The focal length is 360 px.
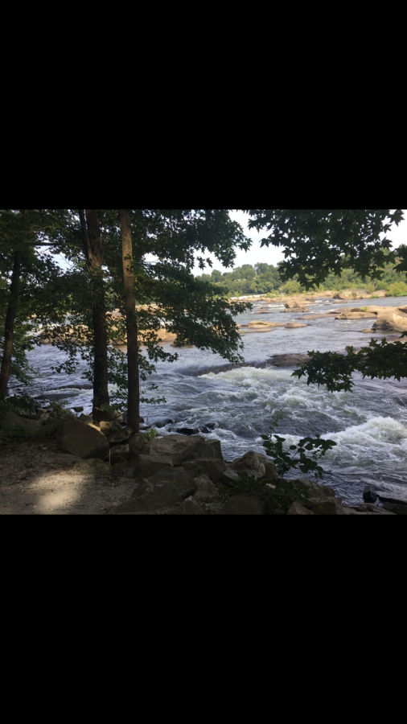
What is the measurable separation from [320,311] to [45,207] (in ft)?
95.4

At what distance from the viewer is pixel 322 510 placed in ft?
11.2

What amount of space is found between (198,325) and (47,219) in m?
3.28

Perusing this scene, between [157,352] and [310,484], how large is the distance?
131 inches

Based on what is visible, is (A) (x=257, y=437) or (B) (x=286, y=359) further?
(B) (x=286, y=359)

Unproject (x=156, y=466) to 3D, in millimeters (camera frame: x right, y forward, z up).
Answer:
(-617, 4719, -1366)

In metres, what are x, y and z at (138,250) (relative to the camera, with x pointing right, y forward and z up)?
(-1.20, 6.65, 2.06)

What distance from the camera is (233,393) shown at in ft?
37.7

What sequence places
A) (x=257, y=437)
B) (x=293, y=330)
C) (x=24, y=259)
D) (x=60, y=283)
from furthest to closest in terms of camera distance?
(x=293, y=330), (x=257, y=437), (x=24, y=259), (x=60, y=283)

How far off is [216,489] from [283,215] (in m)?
3.07

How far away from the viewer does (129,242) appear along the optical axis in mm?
5672

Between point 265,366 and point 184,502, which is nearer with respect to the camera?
point 184,502

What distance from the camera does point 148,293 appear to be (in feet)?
20.5

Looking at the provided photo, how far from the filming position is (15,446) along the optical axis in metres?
5.30

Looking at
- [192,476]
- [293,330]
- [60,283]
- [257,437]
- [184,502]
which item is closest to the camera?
[184,502]

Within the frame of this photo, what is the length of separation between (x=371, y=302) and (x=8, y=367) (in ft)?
95.5

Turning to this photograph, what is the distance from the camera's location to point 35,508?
3.66 m

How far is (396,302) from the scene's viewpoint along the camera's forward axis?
26125 mm

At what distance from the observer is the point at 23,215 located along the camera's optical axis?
6.11m

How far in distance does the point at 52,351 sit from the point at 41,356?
3.59ft

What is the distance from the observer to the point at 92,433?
18.6ft

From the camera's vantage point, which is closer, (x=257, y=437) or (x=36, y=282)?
(x=36, y=282)

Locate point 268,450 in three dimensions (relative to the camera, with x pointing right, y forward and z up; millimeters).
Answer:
(589, 3275, -802)
